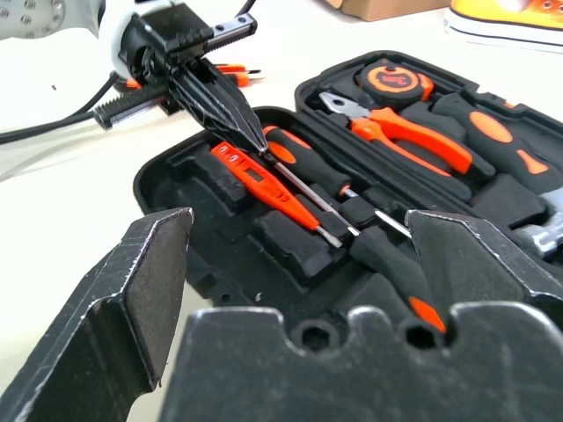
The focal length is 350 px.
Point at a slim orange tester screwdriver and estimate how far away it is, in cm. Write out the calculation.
Pixel: (265, 186)
Edge pixels: (270, 204), (285, 188)
Apparent size = sqrt((285 - 270)^2 + (204 - 188)^2) = 22 px
Actual size: about 1.5 cm
Depth = focal length * actual size / apparent size = 350 * 1.5 / 22 = 23.9 cm
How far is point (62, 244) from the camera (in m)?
0.242
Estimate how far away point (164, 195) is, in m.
0.249
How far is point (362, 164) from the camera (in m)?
0.246
